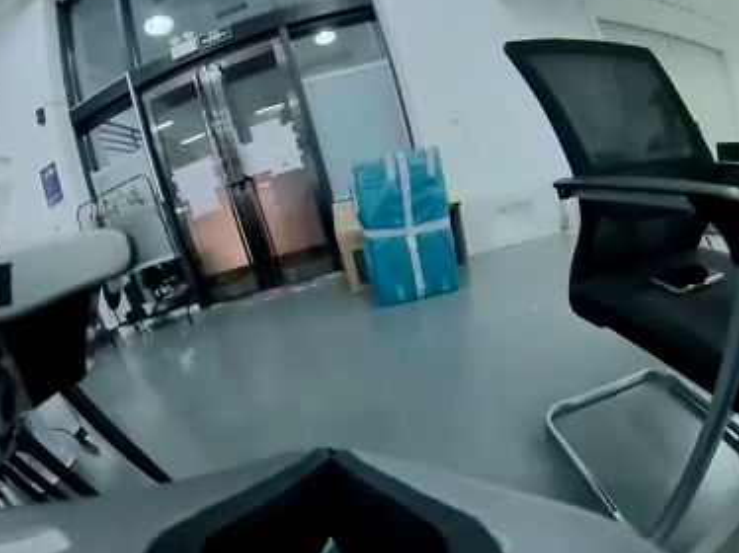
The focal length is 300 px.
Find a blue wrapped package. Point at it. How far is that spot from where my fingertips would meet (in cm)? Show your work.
Where the fingertips would meet: at (312, 447), depth ≈ 10.7 cm
Blue wrapped package: at (404, 247), depth ≈ 170.2 cm
Ahead = object depth − fingertip depth = 170.2 − 10.7 = 159.5 cm
Right of the fingertips ≈ 43.2 cm
Down from the fingertips ≈ -39.5 cm
Total distance = √(ahead² + right² + down²) = √(159.5² + 43.2² + (-39.5)²) = 169.9 cm
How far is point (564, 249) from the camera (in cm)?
191.5
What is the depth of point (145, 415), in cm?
134.9
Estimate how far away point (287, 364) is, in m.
1.481
